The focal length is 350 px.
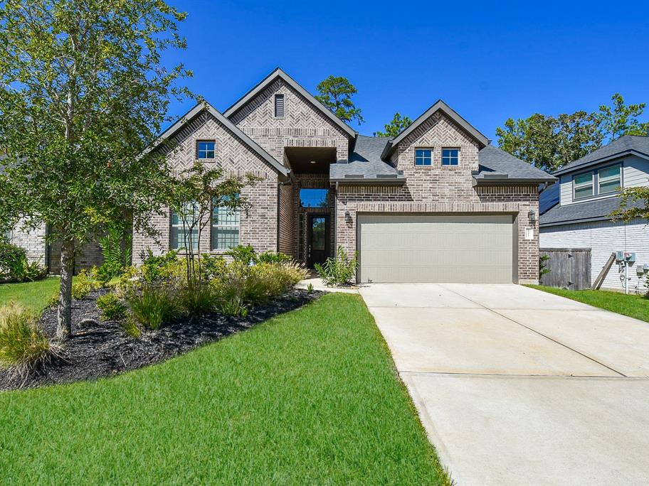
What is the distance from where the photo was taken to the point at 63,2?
14.8ft

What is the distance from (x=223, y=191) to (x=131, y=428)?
5.01 m

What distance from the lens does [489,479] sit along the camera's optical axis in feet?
7.26

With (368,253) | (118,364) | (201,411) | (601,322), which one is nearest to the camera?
(201,411)

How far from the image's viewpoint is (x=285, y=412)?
9.78 ft

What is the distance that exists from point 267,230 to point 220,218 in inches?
70.7

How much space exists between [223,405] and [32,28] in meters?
5.32

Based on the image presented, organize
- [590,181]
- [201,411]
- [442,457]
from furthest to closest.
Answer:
[590,181]
[201,411]
[442,457]

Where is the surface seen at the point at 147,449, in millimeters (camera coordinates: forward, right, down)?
(2461, -1260, 1474)

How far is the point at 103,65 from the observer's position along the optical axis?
4743 millimetres

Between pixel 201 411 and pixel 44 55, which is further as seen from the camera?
pixel 44 55

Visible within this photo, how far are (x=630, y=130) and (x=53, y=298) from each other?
41457mm

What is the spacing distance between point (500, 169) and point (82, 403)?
13.9m

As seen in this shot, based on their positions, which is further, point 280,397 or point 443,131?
point 443,131

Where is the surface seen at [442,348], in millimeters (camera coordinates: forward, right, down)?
(4804, 1651, 1471)

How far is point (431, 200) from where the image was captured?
12390 millimetres

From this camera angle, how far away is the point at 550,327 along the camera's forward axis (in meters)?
6.07

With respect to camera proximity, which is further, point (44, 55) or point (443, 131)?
point (443, 131)

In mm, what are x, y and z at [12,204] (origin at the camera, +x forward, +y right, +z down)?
(4095, -3699, -459)

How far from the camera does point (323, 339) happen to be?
16.8ft

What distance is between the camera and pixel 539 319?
6721 millimetres

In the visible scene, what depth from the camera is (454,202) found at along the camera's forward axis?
484 inches

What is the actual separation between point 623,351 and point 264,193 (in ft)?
33.6
